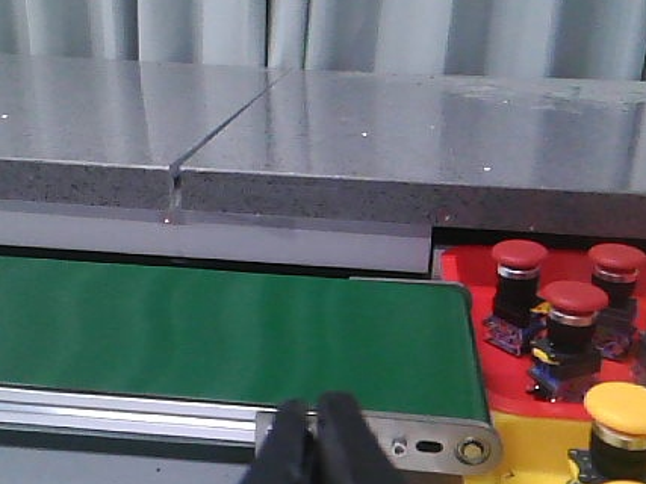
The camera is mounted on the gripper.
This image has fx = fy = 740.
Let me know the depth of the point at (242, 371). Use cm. 37.7 cm.
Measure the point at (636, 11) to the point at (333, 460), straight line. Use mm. 1281 mm.
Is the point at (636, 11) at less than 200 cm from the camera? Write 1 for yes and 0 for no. 1
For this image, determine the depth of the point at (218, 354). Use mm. 392 mm.
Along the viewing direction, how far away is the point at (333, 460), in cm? 9.1 cm.
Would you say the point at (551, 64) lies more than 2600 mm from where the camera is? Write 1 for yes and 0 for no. 0
